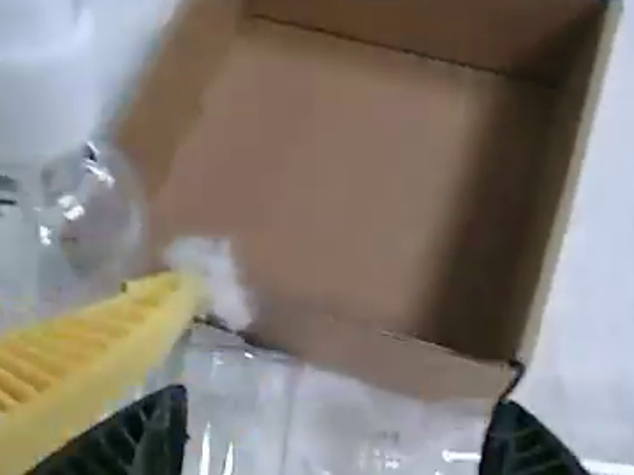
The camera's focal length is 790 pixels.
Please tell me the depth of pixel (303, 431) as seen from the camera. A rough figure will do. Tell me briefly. Relative to the camera, pixel (303, 431) sits at a depth of 27 centimeters.
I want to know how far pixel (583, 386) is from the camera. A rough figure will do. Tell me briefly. Pixel (583, 386) is at a depth of 28 centimeters.
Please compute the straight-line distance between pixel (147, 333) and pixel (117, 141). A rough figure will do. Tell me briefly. Measured point to point, pixel (147, 333) and pixel (117, 141) are 15 centimeters apart.
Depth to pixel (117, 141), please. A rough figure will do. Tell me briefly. Pixel (117, 141) appears at a camera distance of 27 centimeters.
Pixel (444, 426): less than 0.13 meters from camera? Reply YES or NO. NO.
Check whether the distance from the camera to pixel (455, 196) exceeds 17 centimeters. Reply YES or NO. YES.
